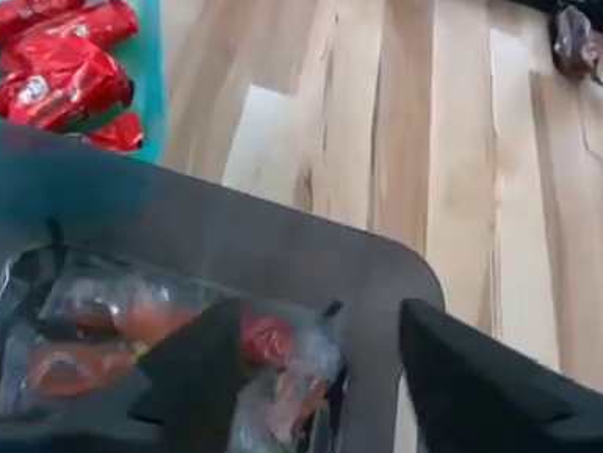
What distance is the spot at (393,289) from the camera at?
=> 223 millimeters.
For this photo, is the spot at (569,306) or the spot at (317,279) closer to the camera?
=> The spot at (317,279).
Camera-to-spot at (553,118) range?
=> 417 millimeters.
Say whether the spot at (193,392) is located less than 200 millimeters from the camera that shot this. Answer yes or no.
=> Yes.
